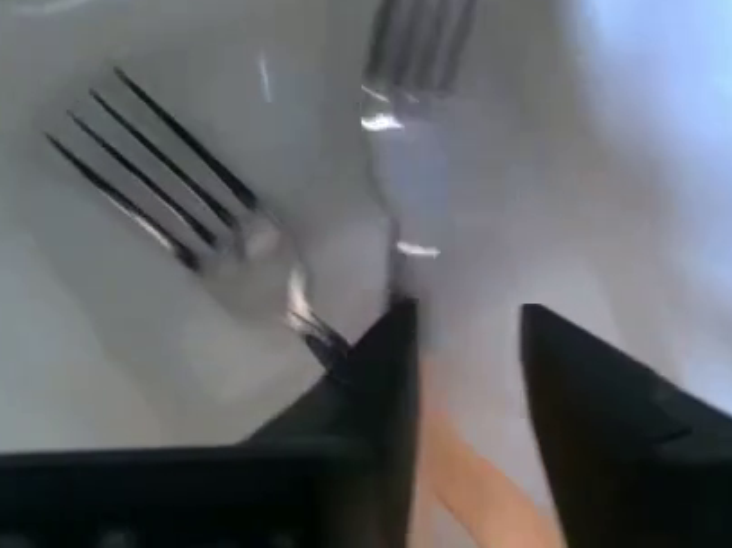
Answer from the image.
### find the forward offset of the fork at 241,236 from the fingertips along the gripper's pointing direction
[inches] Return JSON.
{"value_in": 1.3}

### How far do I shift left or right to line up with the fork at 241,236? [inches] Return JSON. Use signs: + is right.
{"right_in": -2.2}

